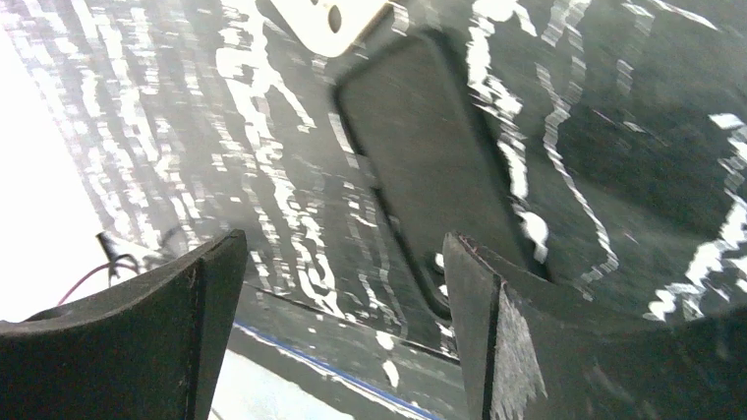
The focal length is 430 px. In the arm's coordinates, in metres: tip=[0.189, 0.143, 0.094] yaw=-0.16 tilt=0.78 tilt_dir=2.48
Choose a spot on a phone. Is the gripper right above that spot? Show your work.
Phone: pixel (421, 139)
Going straight down, the gripper lands at: (461, 158)
Error right in the image ~ -0.024 m
Error up in the image ~ 0.003 m
Image right, in the arm's axes = (cos(yaw), sin(yaw)) = (cos(-0.16), sin(-0.16)) = (0.987, -0.159)
Image up, in the arm's axes = (-sin(yaw), cos(yaw)) = (0.159, 0.987)
Move = error right * image right + error up * image up = -0.024 * (0.987, -0.159) + 0.003 * (0.159, 0.987) = (-0.023, 0.007) m
Target = tip + move = (0.189, 0.143) + (-0.023, 0.007) = (0.166, 0.150) m
Length of the move = sqrt((-0.023)**2 + 0.007**2) = 0.024 m
Lined up (within 0.02 m)? 0.024 >= 0.02, so no
